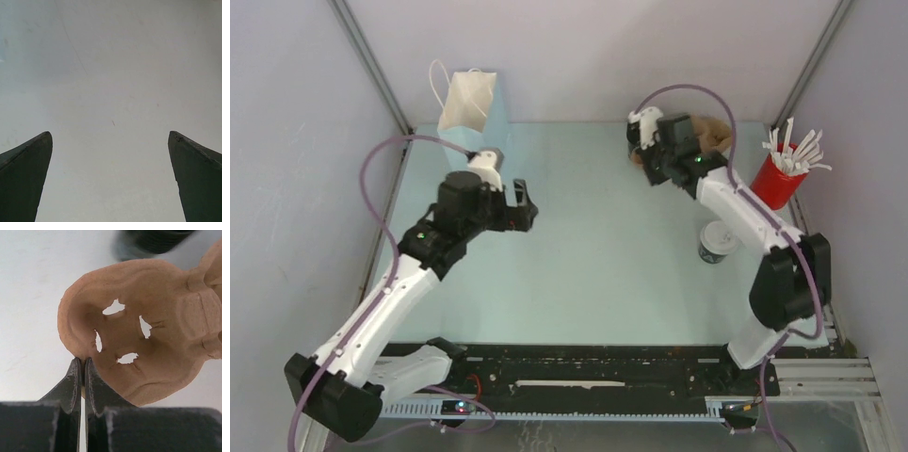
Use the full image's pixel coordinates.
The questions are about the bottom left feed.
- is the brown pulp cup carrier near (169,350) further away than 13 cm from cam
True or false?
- true
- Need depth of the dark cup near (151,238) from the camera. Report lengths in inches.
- approx. 9.6 in
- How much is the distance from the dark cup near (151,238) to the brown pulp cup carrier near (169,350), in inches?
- approx. 5.9 in
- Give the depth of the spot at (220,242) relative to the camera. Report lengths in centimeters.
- approx. 16.2 cm
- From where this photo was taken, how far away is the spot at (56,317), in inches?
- approx. 12.5 in
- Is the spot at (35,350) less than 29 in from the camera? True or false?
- true
